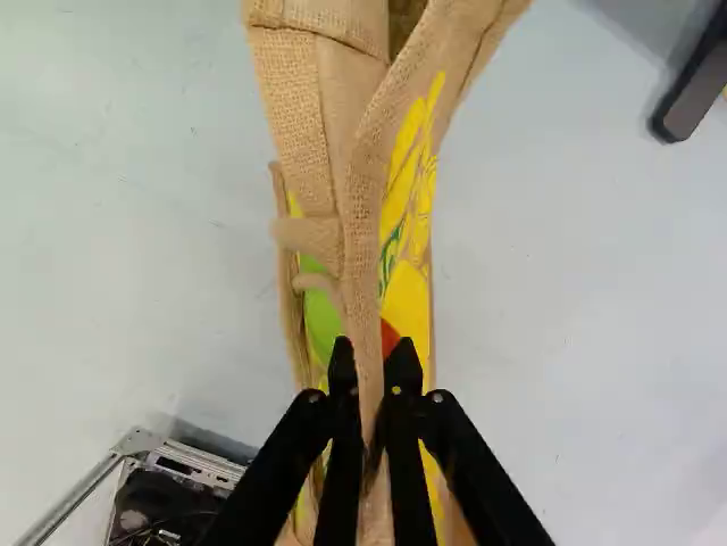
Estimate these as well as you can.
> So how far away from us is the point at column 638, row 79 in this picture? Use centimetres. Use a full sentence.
The point at column 638, row 79 lies at roughly 45.4 centimetres from the camera.
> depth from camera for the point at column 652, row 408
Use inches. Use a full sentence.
From the lens, the point at column 652, row 408 is about 23.7 inches away.
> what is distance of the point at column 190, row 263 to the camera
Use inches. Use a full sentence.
The camera sees the point at column 190, row 263 at a depth of 19.3 inches.
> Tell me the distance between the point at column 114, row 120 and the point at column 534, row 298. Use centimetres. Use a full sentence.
The point at column 114, row 120 and the point at column 534, row 298 sit about 80.4 centimetres from each other.
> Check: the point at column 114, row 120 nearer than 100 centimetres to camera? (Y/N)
Y
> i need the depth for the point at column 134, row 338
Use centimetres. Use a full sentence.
The distance between the lens and the point at column 134, row 338 is 51.6 centimetres.
